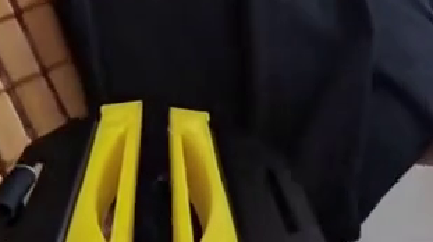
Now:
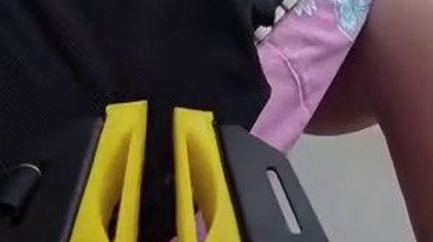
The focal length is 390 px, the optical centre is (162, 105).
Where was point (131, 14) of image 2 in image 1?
[386, 43]
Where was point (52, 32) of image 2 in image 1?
[351, 37]
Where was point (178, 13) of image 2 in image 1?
[406, 51]
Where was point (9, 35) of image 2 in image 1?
[331, 29]
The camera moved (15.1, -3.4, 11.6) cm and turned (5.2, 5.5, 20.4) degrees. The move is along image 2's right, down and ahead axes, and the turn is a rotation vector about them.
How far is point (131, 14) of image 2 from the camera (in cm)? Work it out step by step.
In image 1: (386, 43)
Lens distortion: too large to triangulate
Depth by eye ≈ 20.2 cm
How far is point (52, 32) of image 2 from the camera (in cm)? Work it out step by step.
In image 1: (351, 37)
Lens distortion: too large to triangulate
Depth by eye ≈ 18.4 cm
